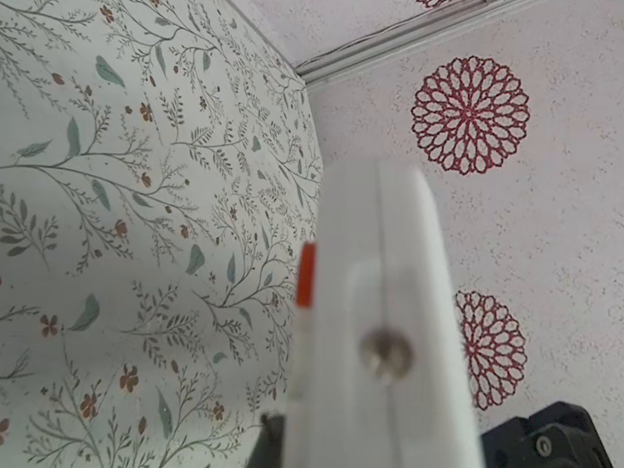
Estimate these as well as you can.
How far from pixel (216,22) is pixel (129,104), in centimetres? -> Estimated: 24.5 cm.
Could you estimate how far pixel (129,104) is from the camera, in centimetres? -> Looks like 41.9 cm.
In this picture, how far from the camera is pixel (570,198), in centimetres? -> Approximately 80.1 cm.
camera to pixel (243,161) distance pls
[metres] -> 0.594 m from the camera.
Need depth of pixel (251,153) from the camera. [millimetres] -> Around 624 mm.
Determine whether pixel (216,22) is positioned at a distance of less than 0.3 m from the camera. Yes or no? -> no
